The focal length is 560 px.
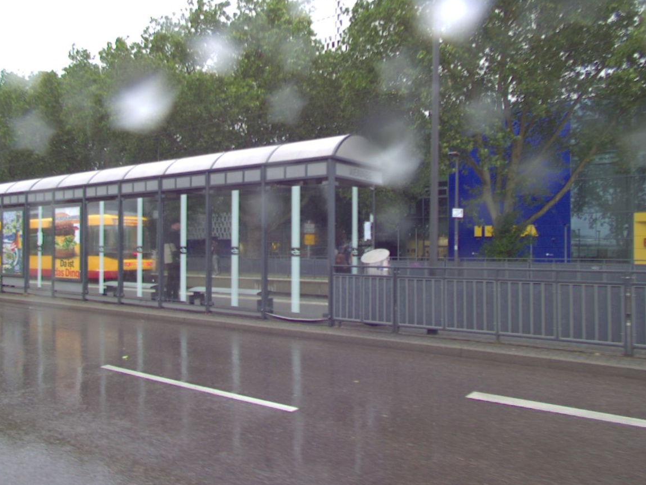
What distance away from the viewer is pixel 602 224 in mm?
52686

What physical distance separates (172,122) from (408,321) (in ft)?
104

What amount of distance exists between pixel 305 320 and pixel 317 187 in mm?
2952

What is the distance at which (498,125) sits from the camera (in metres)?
26.2

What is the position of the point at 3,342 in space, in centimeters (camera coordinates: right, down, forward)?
(-888, 273, 1466)

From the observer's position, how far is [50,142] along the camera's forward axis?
50.1 metres

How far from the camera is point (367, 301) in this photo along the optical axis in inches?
343

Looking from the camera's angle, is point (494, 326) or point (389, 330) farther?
point (389, 330)

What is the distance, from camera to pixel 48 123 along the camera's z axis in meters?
44.9

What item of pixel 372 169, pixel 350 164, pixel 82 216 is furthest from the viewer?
pixel 82 216

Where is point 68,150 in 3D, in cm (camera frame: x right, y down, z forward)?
(-2236, -790, 4699)

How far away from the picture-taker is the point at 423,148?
107ft

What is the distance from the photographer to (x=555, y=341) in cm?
742

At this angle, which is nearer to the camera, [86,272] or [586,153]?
[86,272]

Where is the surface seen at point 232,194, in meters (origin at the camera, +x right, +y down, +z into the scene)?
(-2.06, -1.07, 12.59)

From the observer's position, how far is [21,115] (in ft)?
143

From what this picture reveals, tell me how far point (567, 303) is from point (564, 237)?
50299 mm

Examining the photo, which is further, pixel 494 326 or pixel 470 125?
pixel 470 125

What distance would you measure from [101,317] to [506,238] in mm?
24926

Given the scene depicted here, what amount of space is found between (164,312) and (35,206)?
6.21 meters

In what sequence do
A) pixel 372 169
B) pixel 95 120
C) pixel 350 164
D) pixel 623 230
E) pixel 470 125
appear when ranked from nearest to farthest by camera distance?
pixel 350 164 < pixel 372 169 < pixel 470 125 < pixel 95 120 < pixel 623 230

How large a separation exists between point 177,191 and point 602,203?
49542 millimetres

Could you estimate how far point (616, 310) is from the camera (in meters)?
7.02
